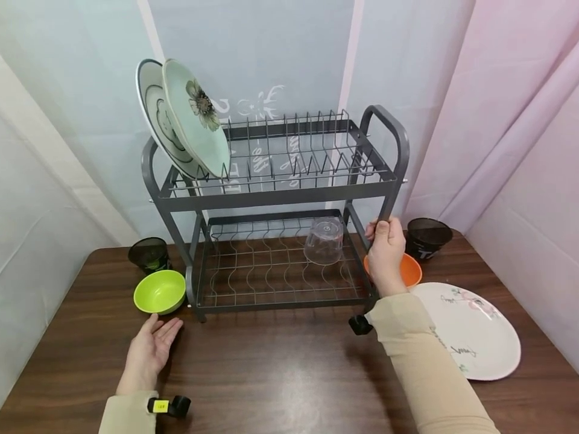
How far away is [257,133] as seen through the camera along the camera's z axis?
55.5cm

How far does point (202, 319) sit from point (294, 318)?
19.6 cm

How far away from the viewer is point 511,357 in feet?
1.710

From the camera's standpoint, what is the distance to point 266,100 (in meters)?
0.513

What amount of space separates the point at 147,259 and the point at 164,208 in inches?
12.91

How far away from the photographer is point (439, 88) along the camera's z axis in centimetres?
54.0

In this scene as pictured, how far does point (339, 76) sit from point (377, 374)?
0.586 m

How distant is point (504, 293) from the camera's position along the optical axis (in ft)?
2.115

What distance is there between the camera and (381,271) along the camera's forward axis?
1.511ft

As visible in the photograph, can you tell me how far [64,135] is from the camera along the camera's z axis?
0.493 metres

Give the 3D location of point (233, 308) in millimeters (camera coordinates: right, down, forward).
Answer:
(-121, 220, 588)

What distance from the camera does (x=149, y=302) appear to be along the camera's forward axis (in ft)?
1.854

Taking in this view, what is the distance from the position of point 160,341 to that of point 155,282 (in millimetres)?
153

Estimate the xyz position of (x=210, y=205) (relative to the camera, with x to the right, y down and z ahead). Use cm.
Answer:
(-11.8, -1.9, 40.7)

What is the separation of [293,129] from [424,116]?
0.824 feet

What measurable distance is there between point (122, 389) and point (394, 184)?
1.685ft

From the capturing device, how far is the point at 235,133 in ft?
1.804

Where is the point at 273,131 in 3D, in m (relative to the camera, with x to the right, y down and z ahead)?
(-0.033, -0.193, 0.563)
